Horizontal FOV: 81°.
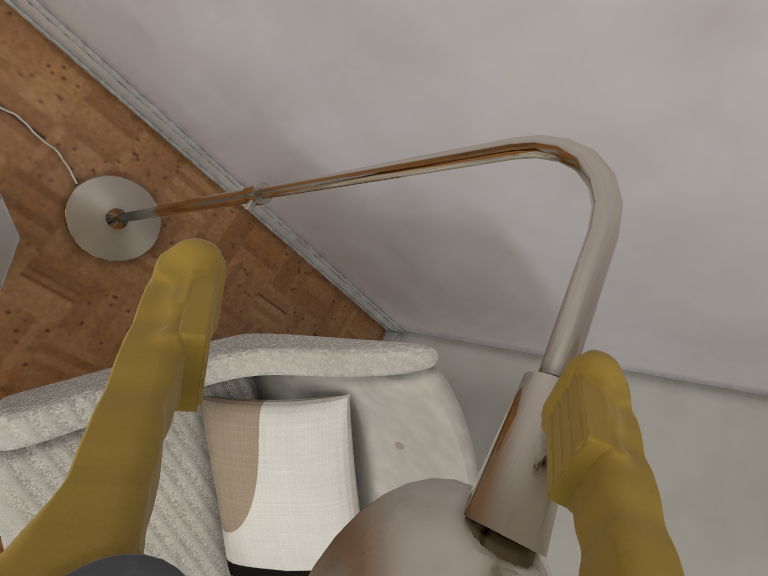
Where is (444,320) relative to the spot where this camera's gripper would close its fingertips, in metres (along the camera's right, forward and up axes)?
(0.232, 1.615, -0.112)

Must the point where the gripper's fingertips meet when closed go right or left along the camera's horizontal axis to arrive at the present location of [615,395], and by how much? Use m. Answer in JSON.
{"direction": "right", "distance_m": 0.058}

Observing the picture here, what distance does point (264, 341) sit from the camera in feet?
3.538

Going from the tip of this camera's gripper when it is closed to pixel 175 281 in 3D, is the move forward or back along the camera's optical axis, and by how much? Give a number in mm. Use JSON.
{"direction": "back", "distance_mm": 27}

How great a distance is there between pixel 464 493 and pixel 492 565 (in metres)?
0.050

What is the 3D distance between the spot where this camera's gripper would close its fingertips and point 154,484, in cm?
7.7

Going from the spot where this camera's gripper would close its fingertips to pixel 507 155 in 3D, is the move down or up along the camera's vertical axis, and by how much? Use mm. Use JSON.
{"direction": "up", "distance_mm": 129}

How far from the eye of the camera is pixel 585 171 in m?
0.317

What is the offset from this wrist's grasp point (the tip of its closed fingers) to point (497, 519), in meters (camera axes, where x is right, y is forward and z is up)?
(0.049, 0.073, -0.093)

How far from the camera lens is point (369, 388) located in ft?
3.064

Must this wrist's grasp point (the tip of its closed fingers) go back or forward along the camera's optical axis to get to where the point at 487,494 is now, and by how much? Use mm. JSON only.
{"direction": "forward", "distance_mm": 83}

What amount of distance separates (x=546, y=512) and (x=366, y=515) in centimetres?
9.4

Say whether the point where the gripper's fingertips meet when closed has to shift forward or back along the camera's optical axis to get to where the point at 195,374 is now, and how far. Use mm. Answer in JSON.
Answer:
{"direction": "back", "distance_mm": 38}

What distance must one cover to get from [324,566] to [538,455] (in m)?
0.123

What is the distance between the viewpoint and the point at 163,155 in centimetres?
141.3

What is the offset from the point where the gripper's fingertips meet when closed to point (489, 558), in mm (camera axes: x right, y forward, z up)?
(44, 65, -106)

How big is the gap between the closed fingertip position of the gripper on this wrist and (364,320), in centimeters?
191.8

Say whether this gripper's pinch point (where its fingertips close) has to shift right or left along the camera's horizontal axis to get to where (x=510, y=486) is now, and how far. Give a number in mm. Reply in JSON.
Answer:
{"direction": "right", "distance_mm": 57}

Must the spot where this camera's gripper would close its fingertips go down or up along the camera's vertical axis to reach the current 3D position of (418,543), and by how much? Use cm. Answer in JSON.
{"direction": "down", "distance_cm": 10.4}

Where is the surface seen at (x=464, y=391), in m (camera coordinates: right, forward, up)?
(0.308, 1.720, -0.395)
